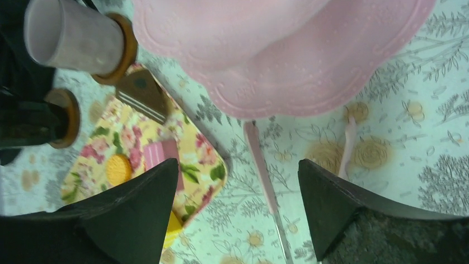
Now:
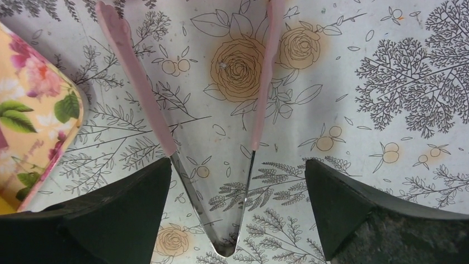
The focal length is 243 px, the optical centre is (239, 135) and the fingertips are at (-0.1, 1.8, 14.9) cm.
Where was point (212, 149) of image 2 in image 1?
[300, 214]
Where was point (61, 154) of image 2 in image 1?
[211, 199]
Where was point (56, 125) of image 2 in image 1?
[209, 181]
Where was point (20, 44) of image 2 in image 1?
[200, 135]
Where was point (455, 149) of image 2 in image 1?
out of view
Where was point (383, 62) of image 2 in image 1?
[444, 171]
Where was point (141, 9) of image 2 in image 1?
[266, 121]
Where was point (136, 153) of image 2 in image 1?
[250, 206]
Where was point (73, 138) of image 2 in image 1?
[219, 190]
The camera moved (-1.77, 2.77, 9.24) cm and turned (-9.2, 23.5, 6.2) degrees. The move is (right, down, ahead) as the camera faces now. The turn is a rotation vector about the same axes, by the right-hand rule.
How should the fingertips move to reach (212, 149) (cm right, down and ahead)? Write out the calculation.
Same point in image 1: (300, 214)
Lens distortion: small
Without the rotation = (300, 214) rotated by (9.2, -23.5, -6.2) degrees = (204, 170)
Parallax in y = 170 - 149 = 21 px
Pixels from centre = 170 - 135 = 35 px
Depth = (focal length × move down - pixels from centre × move ahead) / parallax = (243 × 2.77 - 35 × 9.24) / 21 = (673.11 - 323.4) / 21 = 349.71 / 21 = 16.7 cm
Right of the camera = (x - centre x) × depth / focal length = (212 - 239) × 16.7 / 243 = -1.9 cm
Down from the camera = (y - centre y) × depth / focal length = (149 - 135) × 16.7 / 243 = 1.0 cm
From the fingertips = (right, down, depth) - fingertips = (-1.9, 1.0, 16.7) - (-0.1, 1.8, 14.9) = (-1.8, -0.8, 1.8) cm
Between the fingers? no
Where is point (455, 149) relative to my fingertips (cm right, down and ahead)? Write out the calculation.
Same point in image 1: out of view, so can't triangulate
Depth ≈ 16.6 cm
Right of the camera ≈ 15.0 cm
Down from the camera ≈ 1.0 cm
From the fingertips = (right, down, depth) - fingertips = (15.0, 1.0, 16.6) - (-0.1, 1.8, 14.9) = (15.1, -0.8, 1.7) cm
Between the fingers? no
